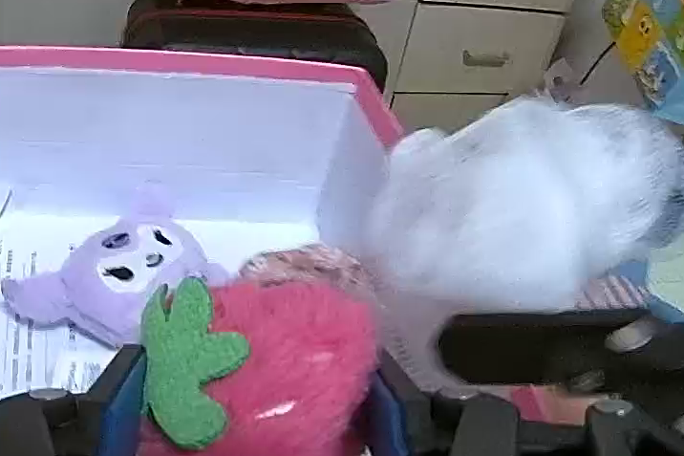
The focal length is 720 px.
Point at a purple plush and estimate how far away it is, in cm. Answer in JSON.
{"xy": [102, 289], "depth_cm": 31.7}
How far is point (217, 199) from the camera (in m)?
0.399
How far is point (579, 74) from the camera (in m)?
1.261
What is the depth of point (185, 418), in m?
0.125
